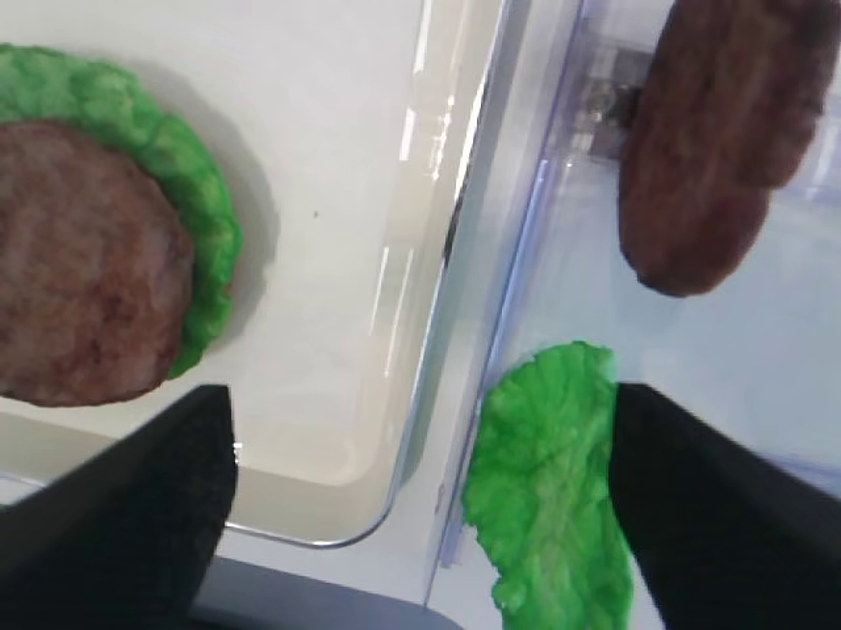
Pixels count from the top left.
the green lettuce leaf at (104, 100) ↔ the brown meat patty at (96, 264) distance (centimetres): 5
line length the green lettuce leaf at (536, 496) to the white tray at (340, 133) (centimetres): 15
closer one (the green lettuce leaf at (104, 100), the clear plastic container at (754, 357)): green lettuce leaf
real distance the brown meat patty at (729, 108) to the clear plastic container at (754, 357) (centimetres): 14
